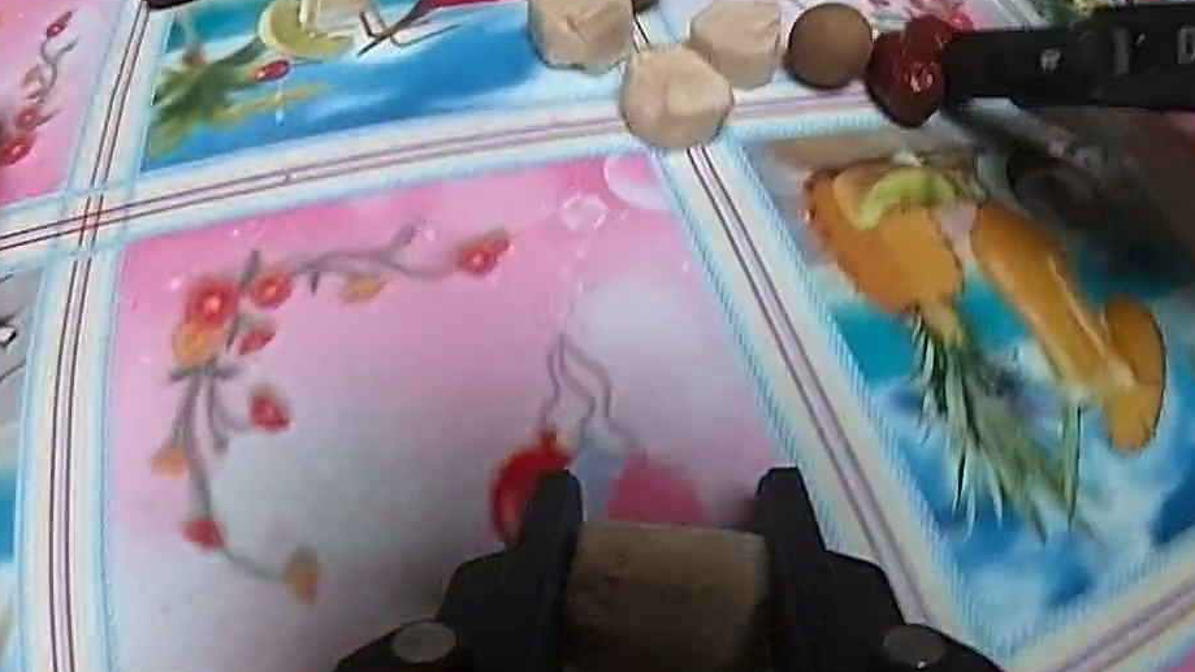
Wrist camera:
[INFO] the brown round fruit at (x=834, y=40) aperture needed (mm): 21
[INFO] the brown round fruit at (x=834, y=40) z distance from camera (mm): 191
